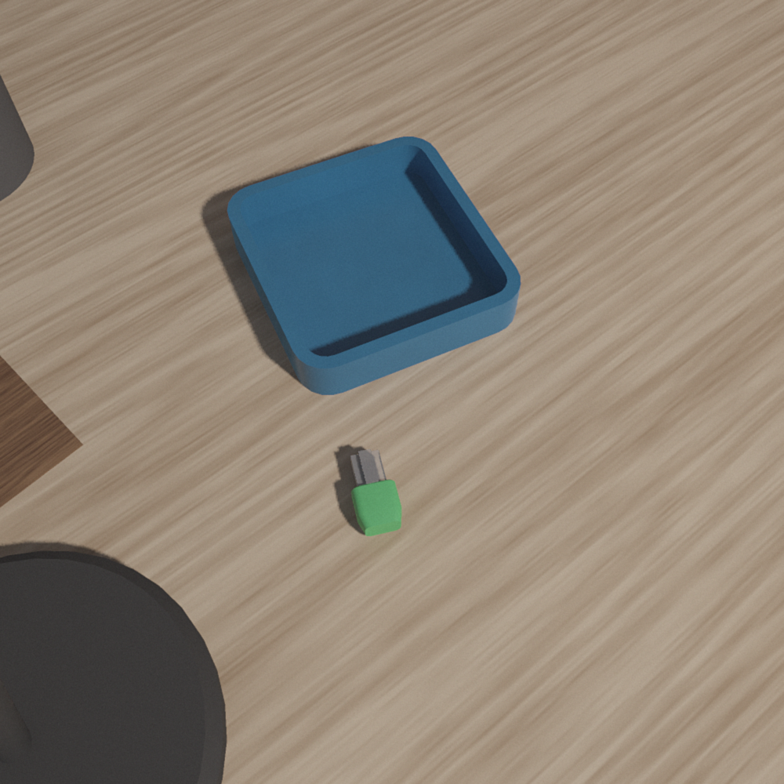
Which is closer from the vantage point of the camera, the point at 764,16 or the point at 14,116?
the point at 14,116

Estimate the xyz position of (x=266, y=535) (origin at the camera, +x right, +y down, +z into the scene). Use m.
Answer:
(-0.049, 0.057, 0.350)

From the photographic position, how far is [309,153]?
46.0 cm

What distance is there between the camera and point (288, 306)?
40.4 cm

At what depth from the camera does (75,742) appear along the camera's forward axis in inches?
11.54

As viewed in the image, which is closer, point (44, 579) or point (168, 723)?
point (168, 723)

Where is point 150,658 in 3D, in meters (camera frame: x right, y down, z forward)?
(-0.083, 0.092, 0.308)

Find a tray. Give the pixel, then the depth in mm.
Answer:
(372,263), 417 mm

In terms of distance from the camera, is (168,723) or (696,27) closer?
(168,723)

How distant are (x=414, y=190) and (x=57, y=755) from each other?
0.29m

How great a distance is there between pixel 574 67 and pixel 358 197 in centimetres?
15.4

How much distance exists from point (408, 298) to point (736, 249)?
0.523 ft

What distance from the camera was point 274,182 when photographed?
0.42 meters

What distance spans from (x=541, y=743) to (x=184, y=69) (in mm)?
391

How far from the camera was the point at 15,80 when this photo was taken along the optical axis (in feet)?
1.61

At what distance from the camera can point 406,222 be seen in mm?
431

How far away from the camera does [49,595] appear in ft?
1.05

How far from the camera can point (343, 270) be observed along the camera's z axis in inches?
16.35
